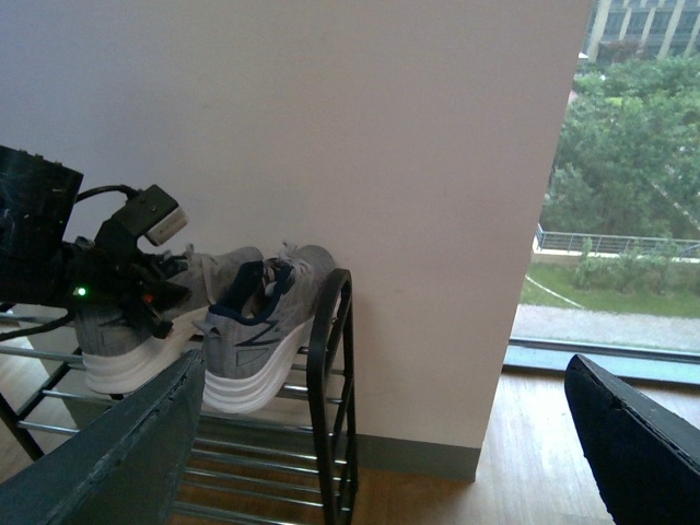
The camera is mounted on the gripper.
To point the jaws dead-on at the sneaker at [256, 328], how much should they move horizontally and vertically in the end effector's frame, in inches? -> 4 to the left, then 7 down
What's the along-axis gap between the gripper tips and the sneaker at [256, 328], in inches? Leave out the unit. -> 10
